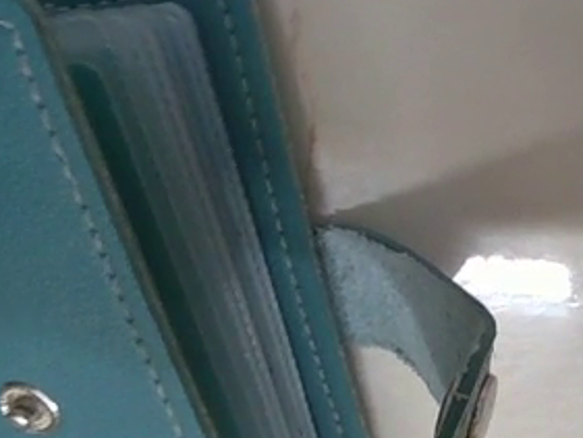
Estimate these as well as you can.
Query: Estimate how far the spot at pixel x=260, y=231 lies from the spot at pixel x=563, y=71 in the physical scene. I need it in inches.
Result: 1.9
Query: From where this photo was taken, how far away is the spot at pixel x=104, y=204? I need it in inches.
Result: 3.8
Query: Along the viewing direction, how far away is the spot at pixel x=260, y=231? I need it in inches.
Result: 4.8
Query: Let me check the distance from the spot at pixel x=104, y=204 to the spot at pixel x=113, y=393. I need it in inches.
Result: 1.1
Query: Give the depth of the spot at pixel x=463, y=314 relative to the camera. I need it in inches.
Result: 4.8
